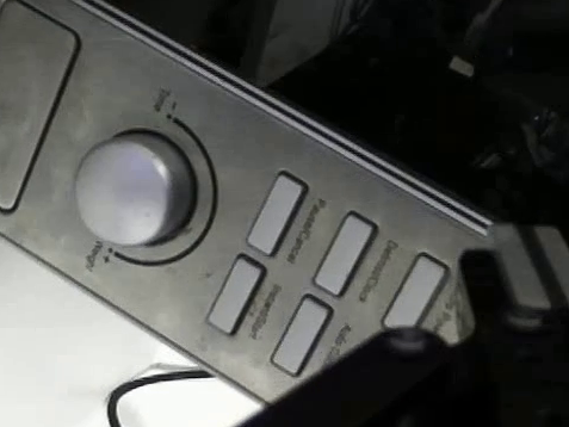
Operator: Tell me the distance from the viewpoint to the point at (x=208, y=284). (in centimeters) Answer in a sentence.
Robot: From the lens, the point at (x=208, y=284) is about 25.0 centimetres away.
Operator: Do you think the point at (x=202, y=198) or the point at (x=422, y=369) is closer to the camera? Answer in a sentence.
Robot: The point at (x=202, y=198) and the point at (x=422, y=369) differ in depth, and the closer of them is the point at (x=422, y=369).
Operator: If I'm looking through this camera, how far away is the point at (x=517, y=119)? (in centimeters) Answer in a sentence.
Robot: Judging by eye, the point at (x=517, y=119) is 20.9 centimetres from the camera.
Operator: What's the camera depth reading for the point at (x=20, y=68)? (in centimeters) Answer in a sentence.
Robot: The camera is separated from the point at (x=20, y=68) by 26.2 centimetres.
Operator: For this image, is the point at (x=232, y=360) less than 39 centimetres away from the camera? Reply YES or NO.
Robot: YES
